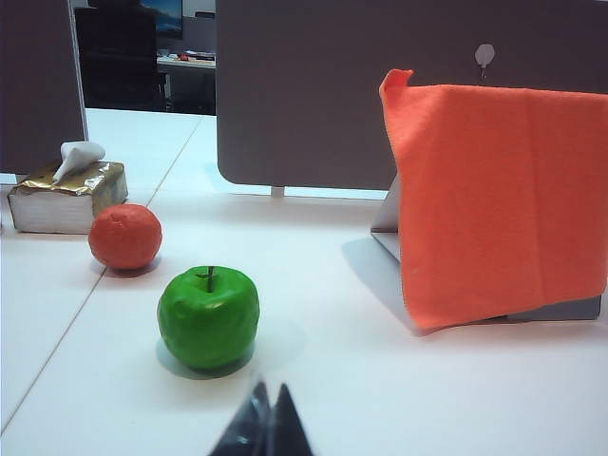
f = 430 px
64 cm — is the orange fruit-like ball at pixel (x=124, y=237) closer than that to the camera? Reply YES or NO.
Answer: YES.
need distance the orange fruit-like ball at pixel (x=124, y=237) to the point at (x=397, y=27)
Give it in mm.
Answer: 486 mm.
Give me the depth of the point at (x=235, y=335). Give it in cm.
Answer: 33.1 cm.
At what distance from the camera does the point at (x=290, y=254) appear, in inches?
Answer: 21.7 in.
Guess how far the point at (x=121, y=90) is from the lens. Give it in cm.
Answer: 280.7 cm.
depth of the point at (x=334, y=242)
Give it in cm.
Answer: 59.3 cm.
